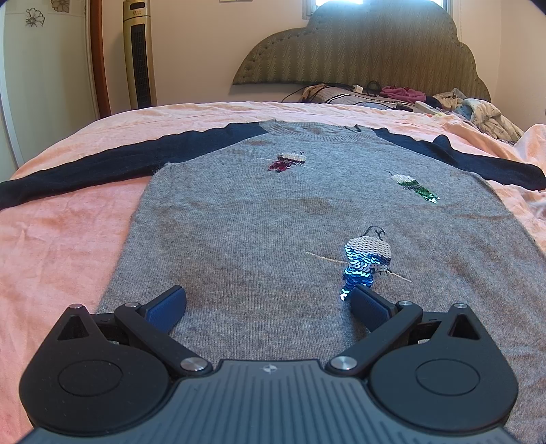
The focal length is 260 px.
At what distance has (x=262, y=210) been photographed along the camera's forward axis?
0.210m

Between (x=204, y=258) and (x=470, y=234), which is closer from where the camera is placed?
(x=204, y=258)

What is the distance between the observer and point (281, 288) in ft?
0.483

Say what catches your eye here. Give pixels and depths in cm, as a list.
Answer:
- pink bedsheet (61,239): 17.5 cm

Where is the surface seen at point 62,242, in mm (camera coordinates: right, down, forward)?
(-183, 13, 172)

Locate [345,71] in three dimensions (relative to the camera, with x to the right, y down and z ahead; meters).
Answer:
(0.424, -0.865, 1.184)

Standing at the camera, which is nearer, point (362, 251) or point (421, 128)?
point (362, 251)

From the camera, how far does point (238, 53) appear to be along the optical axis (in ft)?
3.559

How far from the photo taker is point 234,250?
6.78 inches

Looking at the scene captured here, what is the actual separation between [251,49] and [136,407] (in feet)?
4.649

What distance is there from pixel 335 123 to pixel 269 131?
154mm

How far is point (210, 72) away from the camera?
1124mm

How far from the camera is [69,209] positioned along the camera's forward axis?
0.212m

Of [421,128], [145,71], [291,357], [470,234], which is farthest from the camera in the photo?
[145,71]

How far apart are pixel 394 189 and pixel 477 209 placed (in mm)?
111

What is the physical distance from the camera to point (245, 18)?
38.50 inches

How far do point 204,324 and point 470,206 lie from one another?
0.294m

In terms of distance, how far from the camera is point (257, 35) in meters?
1.041
